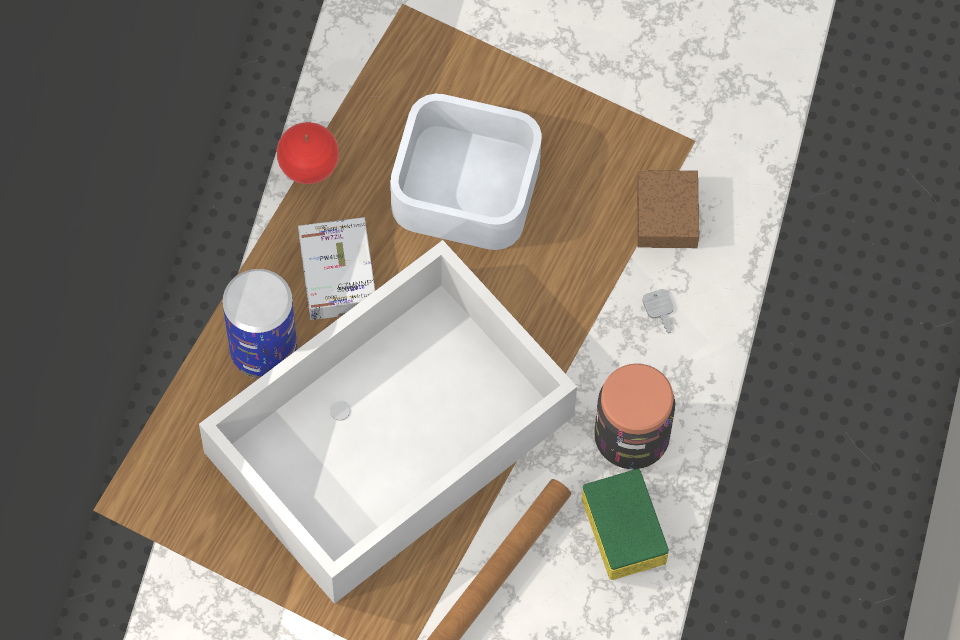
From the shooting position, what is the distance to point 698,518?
3.163m

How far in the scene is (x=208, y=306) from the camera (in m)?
4.254

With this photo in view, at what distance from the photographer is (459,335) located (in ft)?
10.605

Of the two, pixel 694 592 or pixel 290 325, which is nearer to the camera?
pixel 290 325

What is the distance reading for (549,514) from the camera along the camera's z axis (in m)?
3.140

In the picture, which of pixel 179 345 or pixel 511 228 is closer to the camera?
pixel 511 228

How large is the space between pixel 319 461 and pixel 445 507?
0.136 metres

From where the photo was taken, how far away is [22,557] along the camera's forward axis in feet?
12.420

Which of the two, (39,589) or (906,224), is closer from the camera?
(39,589)

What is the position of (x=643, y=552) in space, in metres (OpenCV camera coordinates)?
(0.154, 0.219, 3.109)

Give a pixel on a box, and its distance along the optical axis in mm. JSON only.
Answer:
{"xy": [667, 209], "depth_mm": 3261}

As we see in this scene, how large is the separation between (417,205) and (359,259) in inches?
3.09

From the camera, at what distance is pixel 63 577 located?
4.048 meters

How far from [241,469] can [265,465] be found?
0.081m

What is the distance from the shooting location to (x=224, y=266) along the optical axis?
14.030 feet

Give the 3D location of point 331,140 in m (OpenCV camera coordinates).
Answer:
(-0.147, -0.178, 3.267)

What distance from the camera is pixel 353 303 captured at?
3218 millimetres

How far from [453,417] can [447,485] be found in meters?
0.121
